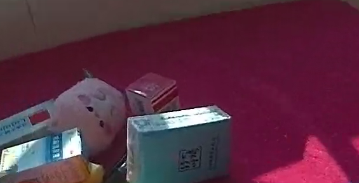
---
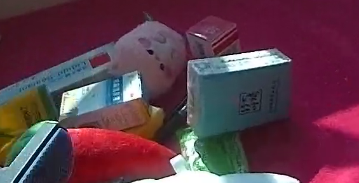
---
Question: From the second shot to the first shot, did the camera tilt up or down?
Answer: up

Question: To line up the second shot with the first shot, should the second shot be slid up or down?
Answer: down

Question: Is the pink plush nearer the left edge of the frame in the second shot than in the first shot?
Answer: no

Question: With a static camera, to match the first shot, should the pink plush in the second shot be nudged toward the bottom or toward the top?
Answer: toward the bottom

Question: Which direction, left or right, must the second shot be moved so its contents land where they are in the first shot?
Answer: left

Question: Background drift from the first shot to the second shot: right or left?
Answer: right

